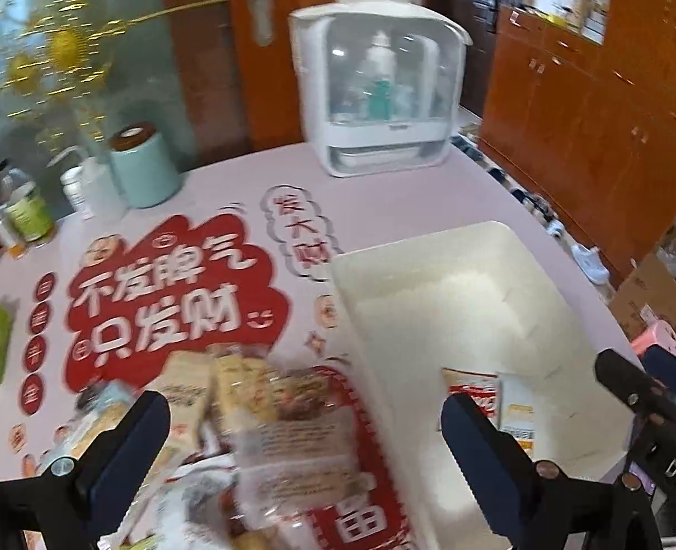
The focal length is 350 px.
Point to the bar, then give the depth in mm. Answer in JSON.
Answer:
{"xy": [520, 419], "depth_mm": 312}

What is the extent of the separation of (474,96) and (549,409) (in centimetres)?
298.3

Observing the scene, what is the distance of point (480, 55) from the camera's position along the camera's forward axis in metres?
2.282

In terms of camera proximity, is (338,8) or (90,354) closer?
(90,354)

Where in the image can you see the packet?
[472, 388]

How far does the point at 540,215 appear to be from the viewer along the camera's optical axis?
1.658m

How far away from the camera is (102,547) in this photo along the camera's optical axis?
0.207 meters

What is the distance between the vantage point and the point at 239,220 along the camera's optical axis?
0.523m

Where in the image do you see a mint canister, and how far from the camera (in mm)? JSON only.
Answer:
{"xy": [142, 162], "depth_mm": 483}

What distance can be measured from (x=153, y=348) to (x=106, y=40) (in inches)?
21.07

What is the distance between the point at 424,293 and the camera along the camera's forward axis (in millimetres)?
434

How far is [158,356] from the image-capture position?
14.45 inches

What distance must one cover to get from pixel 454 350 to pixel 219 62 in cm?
62.1

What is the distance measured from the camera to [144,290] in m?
0.431

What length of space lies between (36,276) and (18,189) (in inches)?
6.81

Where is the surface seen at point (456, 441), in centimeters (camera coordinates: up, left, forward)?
(-5.3, -4.0, 9.9)

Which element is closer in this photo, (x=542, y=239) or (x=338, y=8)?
(x=338, y=8)

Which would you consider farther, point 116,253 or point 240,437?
point 116,253

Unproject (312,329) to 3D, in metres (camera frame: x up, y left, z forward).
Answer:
(-0.064, 0.030, 0.403)

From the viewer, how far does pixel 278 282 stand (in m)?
0.445
